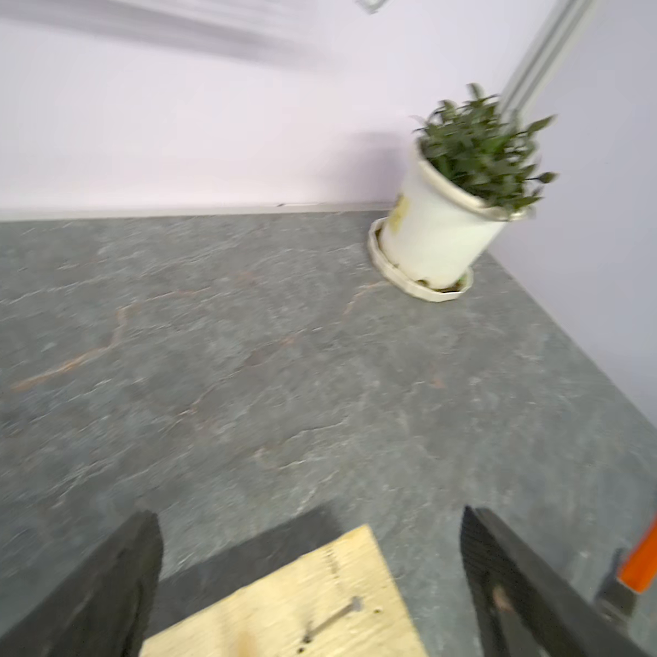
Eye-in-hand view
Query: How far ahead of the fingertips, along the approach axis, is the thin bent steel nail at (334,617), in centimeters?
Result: roughly 6.2 cm
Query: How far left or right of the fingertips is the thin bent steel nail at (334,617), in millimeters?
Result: right 18 mm
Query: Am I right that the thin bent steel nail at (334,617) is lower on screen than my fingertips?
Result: yes
